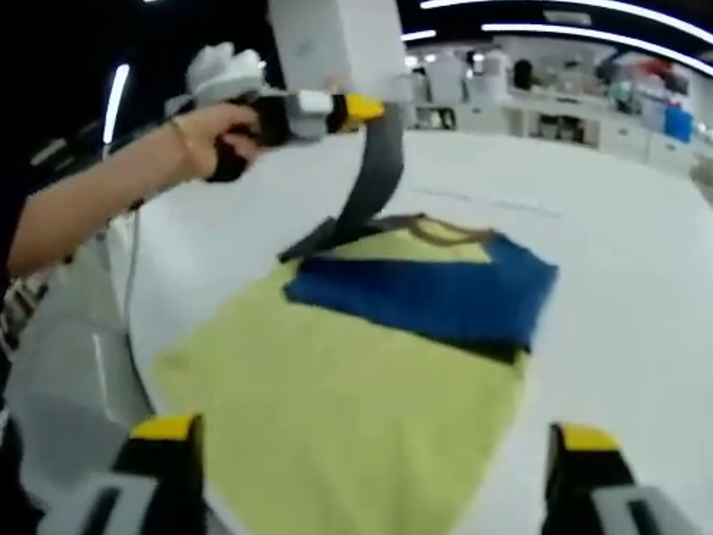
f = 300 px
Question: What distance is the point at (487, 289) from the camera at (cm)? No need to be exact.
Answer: 31 cm

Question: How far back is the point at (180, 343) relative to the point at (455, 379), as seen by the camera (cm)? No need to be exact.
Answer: 11 cm

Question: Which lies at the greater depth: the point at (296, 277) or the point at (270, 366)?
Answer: the point at (296, 277)

